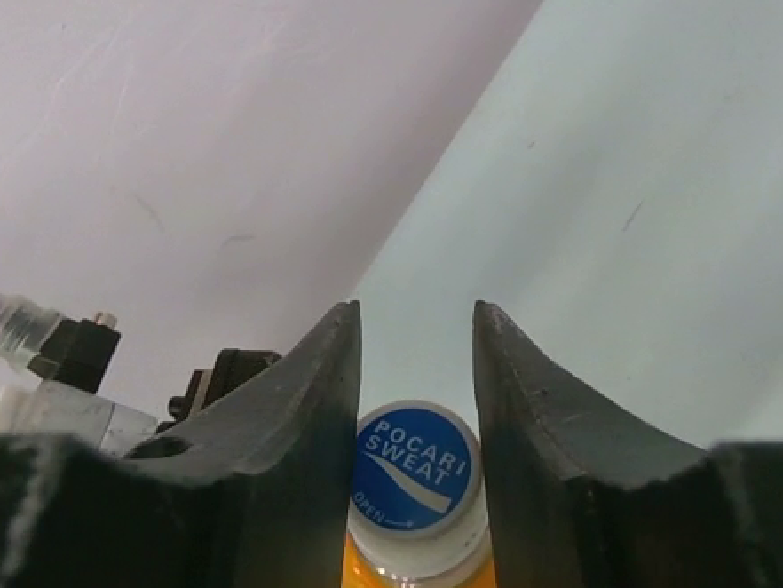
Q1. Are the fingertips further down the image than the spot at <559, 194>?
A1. yes

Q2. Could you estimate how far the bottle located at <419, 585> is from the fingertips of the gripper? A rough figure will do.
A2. roughly 5 centimeters

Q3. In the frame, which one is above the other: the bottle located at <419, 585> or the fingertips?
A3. the fingertips

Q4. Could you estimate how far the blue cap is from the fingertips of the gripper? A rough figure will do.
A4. roughly 4 centimeters

